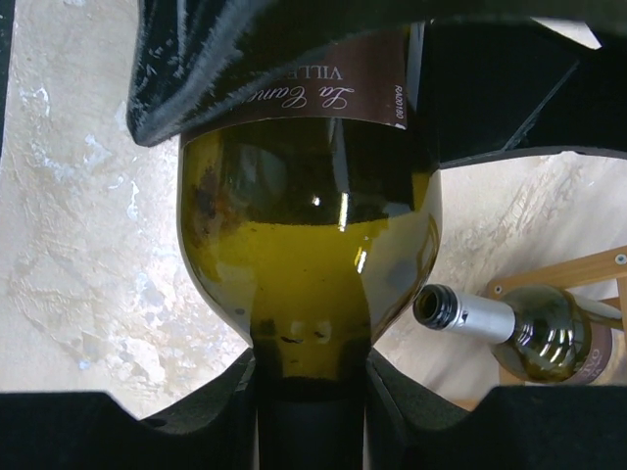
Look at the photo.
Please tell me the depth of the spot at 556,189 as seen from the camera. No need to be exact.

Depth: 37 cm.

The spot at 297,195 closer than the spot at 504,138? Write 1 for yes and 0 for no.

1

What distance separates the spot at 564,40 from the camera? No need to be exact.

Roughly 12 cm.

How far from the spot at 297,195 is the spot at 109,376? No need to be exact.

30 cm

